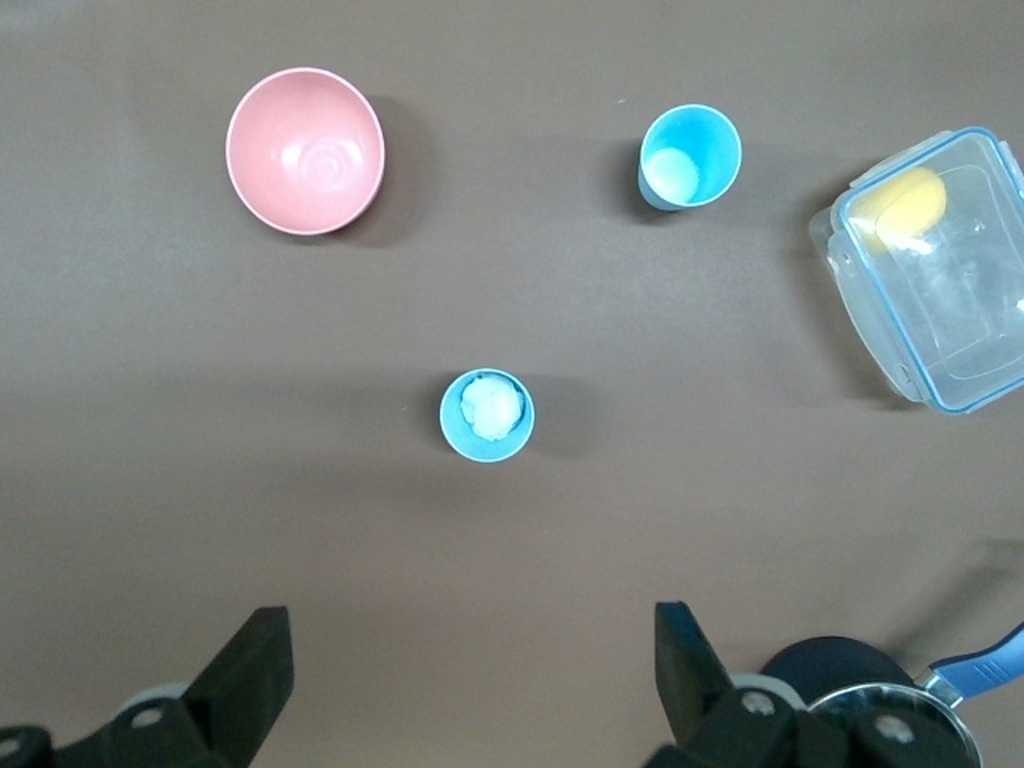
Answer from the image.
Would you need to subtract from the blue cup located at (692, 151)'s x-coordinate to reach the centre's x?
Yes.
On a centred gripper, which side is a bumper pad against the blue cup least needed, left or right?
Left.
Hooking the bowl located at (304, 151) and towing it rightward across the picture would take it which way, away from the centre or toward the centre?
Toward the centre.
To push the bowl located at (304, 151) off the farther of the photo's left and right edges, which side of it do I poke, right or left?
Left.
